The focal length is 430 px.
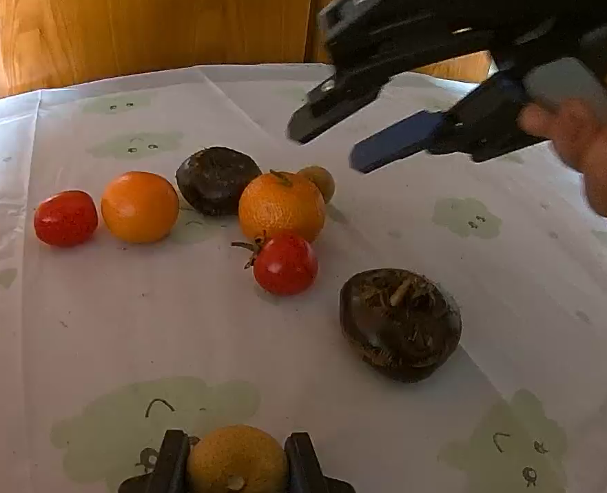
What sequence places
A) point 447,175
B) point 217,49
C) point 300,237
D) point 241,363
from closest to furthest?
point 241,363
point 300,237
point 447,175
point 217,49

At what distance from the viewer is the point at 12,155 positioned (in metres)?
0.25

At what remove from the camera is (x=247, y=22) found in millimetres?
462

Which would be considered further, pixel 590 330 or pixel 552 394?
pixel 590 330

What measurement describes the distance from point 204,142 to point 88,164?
0.267 feet

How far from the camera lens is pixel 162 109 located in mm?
333

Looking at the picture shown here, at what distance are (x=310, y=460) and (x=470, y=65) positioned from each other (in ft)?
2.45

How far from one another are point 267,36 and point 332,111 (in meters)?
0.37

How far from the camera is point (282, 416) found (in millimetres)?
130

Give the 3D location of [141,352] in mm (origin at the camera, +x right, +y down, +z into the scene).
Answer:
(-57, 37, 139)

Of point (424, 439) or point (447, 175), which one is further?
point (447, 175)

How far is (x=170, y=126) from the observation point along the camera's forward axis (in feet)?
1.00

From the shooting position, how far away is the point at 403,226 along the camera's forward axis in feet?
0.79

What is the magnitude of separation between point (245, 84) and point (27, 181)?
25.1cm

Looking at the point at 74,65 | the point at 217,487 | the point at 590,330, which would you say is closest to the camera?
the point at 217,487

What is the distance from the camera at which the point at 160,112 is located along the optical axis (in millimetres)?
328

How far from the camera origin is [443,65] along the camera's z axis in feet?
2.09

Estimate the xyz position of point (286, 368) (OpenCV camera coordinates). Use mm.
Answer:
(-6, 43, 146)

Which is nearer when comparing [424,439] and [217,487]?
[217,487]

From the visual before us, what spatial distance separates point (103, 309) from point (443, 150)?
0.590ft

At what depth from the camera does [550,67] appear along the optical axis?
119 millimetres

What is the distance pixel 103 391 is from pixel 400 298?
110 mm

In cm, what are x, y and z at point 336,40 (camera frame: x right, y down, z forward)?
(1.4, -7.4, 13.9)
